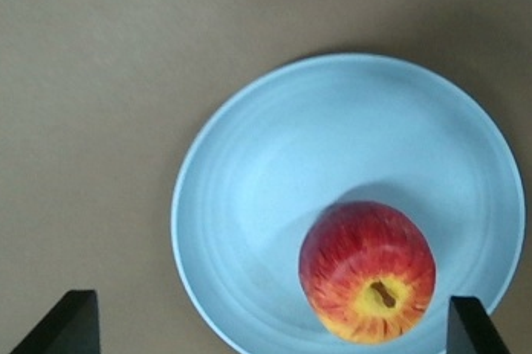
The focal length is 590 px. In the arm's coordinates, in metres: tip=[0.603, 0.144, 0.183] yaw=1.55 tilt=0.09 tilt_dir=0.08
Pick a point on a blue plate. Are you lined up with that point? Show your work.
Blue plate: pixel (329, 130)
Going straight down, the gripper lands at: (291, 159)
Error right in the picture ≈ 0.023 m
Error up in the picture ≈ 0.016 m
Picture right, in the arm's axes = (cos(yaw), sin(yaw)) = (cos(1.55), sin(1.55)) = (0.021, 1.000)
Picture up, in the arm's axes = (-sin(yaw), cos(yaw)) = (-1.000, 0.021)
Move = error right · picture right + error up · picture up = 0.023 · (0.021, 1.000) + 0.016 · (-1.000, 0.021) = (-0.016, 0.023) m
New position = tip + move = (0.603, 0.144) + (-0.016, 0.023) = (0.587, 0.167) m
Distance to move = √((-0.016)² + 0.023²) = 0.028 m
Lined up (within 0.02 m)? 0.028 ≥ 0.02, so no
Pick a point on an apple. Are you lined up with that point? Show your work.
Apple: pixel (366, 267)
Going straight down, the gripper lands at: (291, 159)
Error right in the picture ≈ 0.038 m
Error up in the picture ≈ -0.041 m
Picture right, in the arm's axes = (cos(yaw), sin(yaw)) = (cos(1.55), sin(1.55)) = (0.021, 1.000)
Picture up, in the arm's axes = (-sin(yaw), cos(yaw)) = (-1.000, 0.021)
Move = error right · picture right + error up · picture up = 0.038 · (0.021, 1.000) + (-0.041) · (-1.000, 0.021) = (0.042, 0.037) m
New position = tip + move = (0.603, 0.144) + (0.042, 0.037) = (0.645, 0.181) m
Distance to move = √(0.042² + 0.037²) = 0.056 m
Lined up (within 0.02 m)? 0.056 ≥ 0.02, so no
